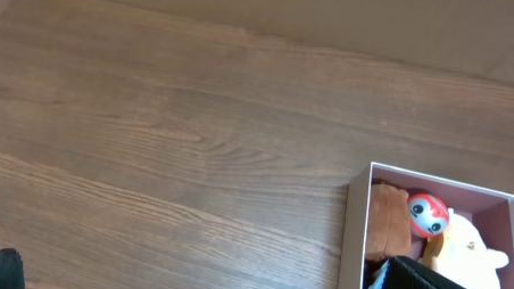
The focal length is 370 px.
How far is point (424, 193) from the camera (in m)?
0.533
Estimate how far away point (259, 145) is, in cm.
61.9
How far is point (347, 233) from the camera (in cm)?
53.6
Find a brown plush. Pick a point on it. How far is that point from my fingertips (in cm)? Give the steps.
Where the fingertips would meet: pixel (203, 268), depth ≈ 9.5 cm
Brown plush: pixel (388, 228), depth ≈ 47.5 cm
Forward = object depth − fingertip depth = 47.5 − 9.5 = 38.0 cm
Right of the fingertips ≈ 23.5 cm
Down from the fingertips ≈ 8.3 cm
Straight-line distance = √(forward² + right² + down²) = √(38.0² + 23.5² + 8.3²) = 45.4 cm
